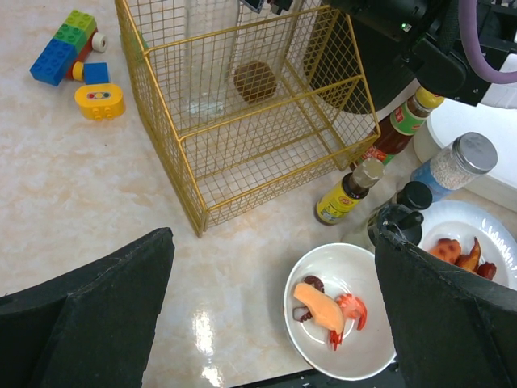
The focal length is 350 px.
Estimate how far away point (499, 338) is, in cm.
6.7
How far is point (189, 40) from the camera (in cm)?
37.2
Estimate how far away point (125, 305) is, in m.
0.103
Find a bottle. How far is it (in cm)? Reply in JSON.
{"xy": [349, 191], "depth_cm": 43.1}
